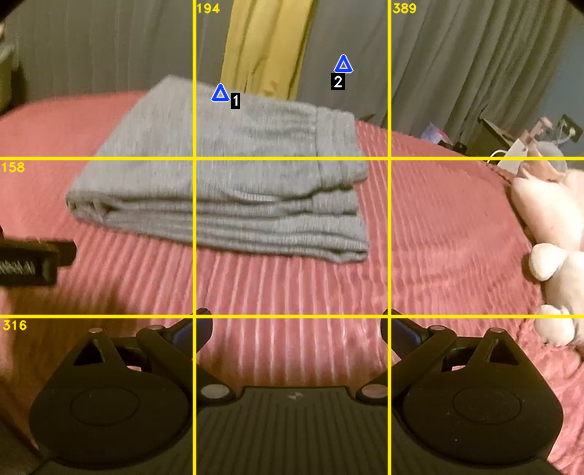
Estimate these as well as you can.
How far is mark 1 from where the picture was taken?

The picture puts mark 1 at a depth of 346 mm.

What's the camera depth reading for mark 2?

In this image, the depth of mark 2 is roughly 941 mm.

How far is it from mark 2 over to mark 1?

The actual distance between mark 2 and mark 1 is close to 865 mm.

